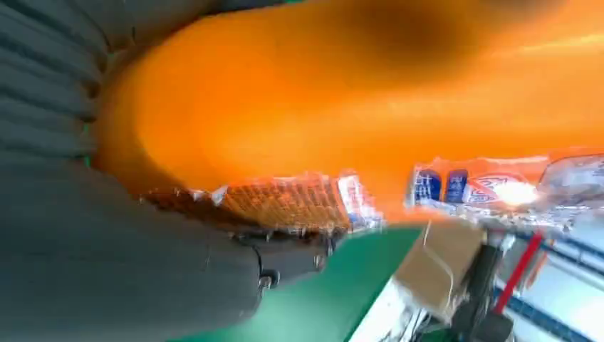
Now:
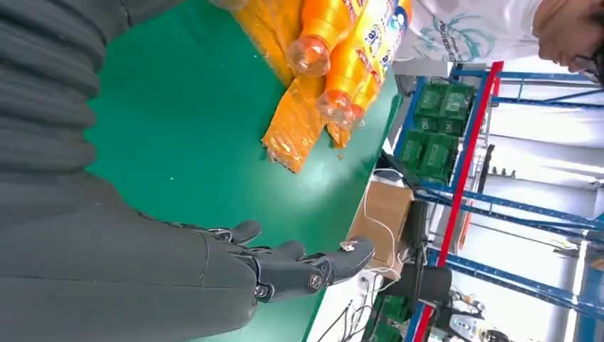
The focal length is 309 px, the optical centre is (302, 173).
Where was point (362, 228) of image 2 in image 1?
[415, 264]
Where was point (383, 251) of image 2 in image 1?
[436, 296]
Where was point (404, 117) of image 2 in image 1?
hidden
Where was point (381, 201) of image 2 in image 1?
[446, 236]
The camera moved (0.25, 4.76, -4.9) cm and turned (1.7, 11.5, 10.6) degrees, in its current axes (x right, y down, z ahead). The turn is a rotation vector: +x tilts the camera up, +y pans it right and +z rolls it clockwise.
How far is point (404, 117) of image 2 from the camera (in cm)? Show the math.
Same point in image 1: hidden, so can't triangulate
Depth by eye ≈ 299.3 cm
